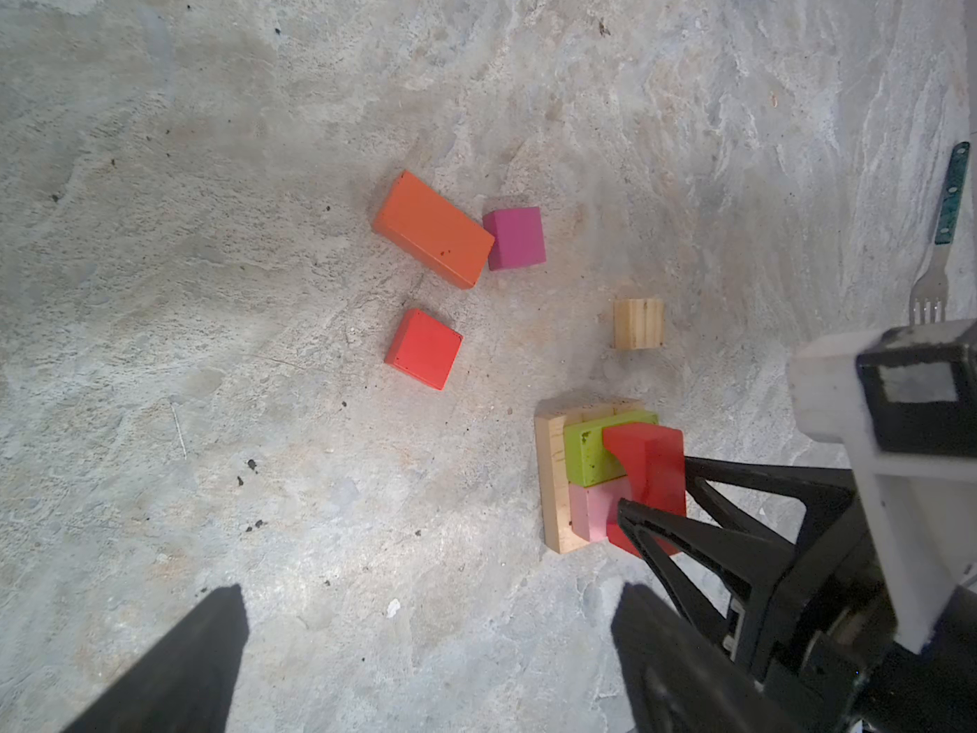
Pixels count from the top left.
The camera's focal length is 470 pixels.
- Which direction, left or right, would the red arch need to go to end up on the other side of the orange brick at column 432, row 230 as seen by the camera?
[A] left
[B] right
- A
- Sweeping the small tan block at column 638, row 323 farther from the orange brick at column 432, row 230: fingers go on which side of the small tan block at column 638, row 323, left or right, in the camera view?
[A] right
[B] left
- B
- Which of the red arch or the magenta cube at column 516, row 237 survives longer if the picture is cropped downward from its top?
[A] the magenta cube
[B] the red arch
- B
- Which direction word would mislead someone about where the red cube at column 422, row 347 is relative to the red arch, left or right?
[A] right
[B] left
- A
